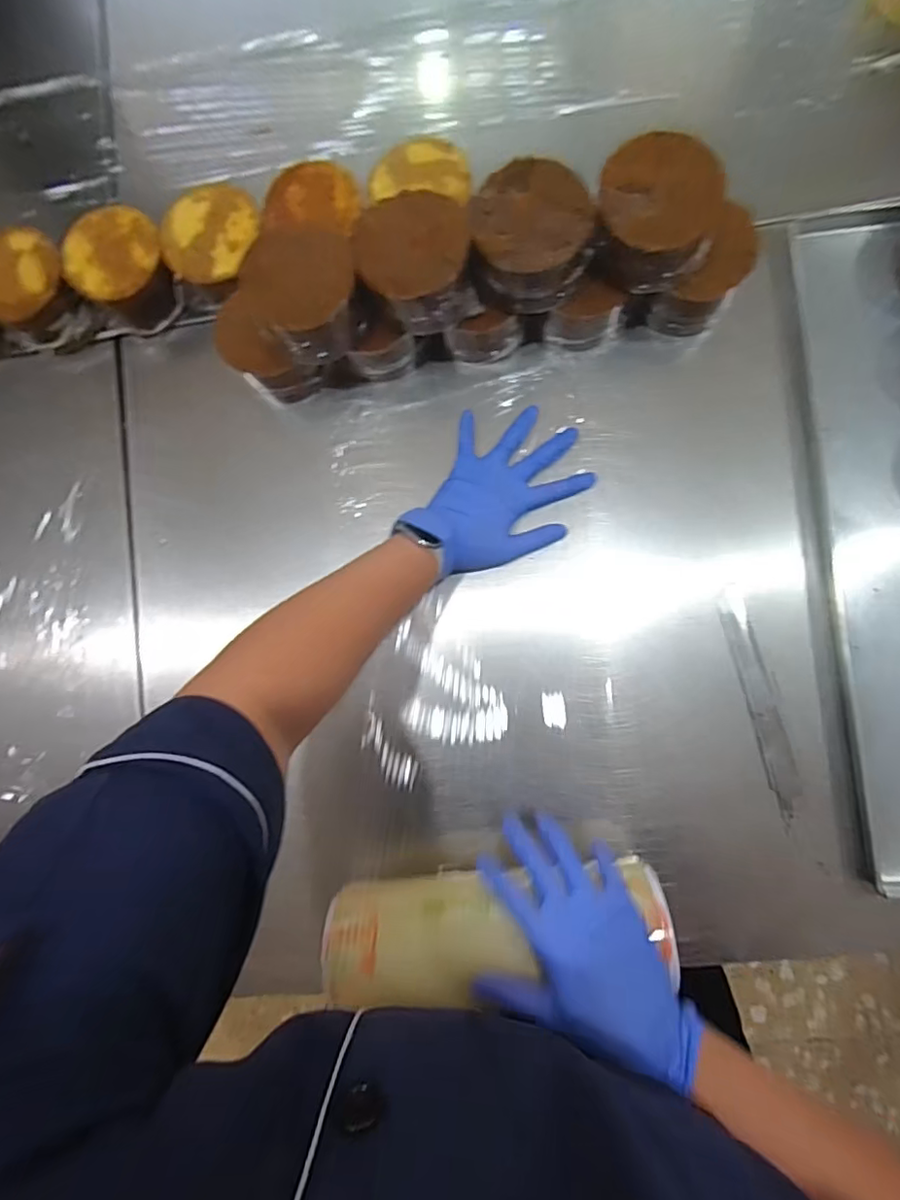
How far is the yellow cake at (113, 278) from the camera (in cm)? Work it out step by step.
Edges: (98, 207), (139, 335)
True span ≈ 13.7 cm
Span in pixels = √((139 - 98)² + (335 - 207)²) = 134 px
Focal length ≈ 560 px
Distance = focal length · true span / span in pixels = 560 · 13.7 / 134 = 57.3 cm
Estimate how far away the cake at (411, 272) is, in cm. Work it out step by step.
Edges: (413, 191), (412, 334)
True span ≈ 12.2 cm
Span in pixels = √((413 - 412)² + (334 - 191)²) = 143 px
Distance = focal length · true span / span in pixels = 560 · 12.2 / 143 = 47.8 cm
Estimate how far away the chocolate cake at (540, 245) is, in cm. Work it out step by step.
Edges: (533, 156), (533, 314)
True span ≈ 13.0 cm
Span in pixels = 314 - 156 = 158 px
Distance = focal length · true span / span in pixels = 560 · 13.0 / 158 = 46.1 cm
